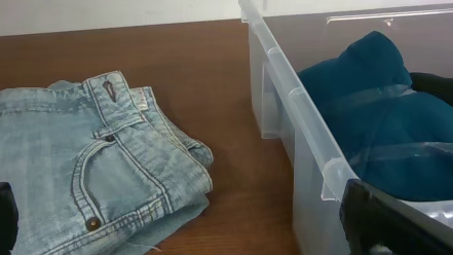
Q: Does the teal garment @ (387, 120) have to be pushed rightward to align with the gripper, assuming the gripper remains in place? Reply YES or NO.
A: NO.
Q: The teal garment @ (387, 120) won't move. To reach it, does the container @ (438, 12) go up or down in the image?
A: down
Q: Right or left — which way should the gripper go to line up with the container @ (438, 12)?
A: right
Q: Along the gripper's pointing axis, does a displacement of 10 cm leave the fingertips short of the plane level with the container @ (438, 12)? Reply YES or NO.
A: YES.
